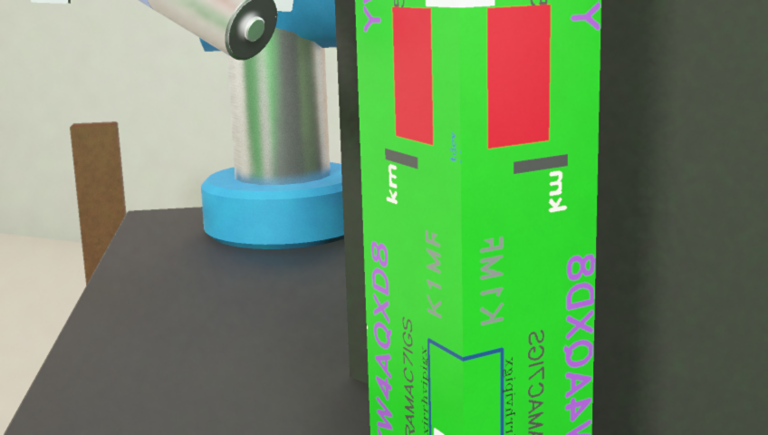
[request] Find the depth of the spot at pixel (495, 265). Answer in cm. Answer in JSON.
[reply] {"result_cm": 23.0}
[request] is the spot at pixel (373, 60) closer than 13 cm to the camera
Answer in JSON.
[reply] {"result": false}
[request] Report the depth value at the spot at pixel (541, 424). Answer in cm. Answer in JSON.
[reply] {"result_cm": 24.7}
